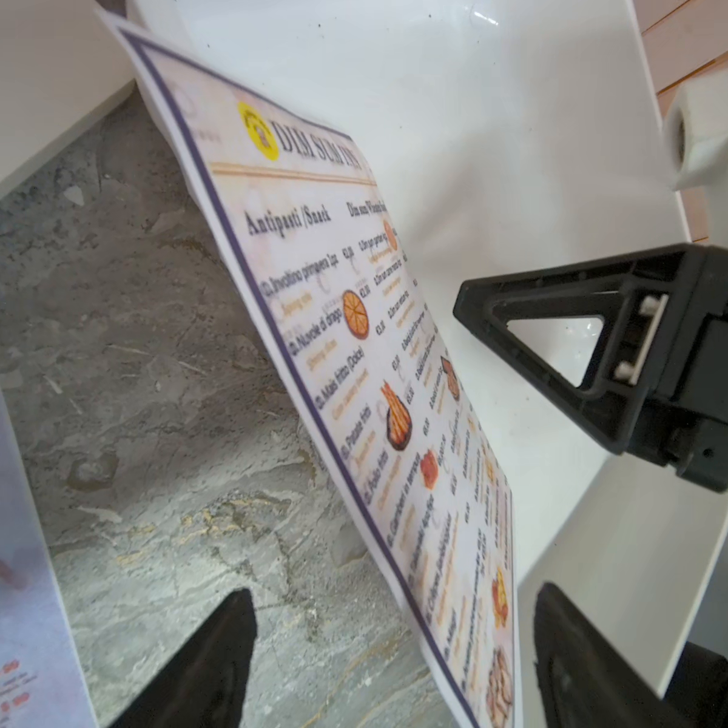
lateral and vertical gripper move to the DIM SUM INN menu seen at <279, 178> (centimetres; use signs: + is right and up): [-2.8, 8.3]
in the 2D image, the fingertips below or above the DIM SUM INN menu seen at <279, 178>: below
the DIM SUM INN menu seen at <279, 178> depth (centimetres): 10.0
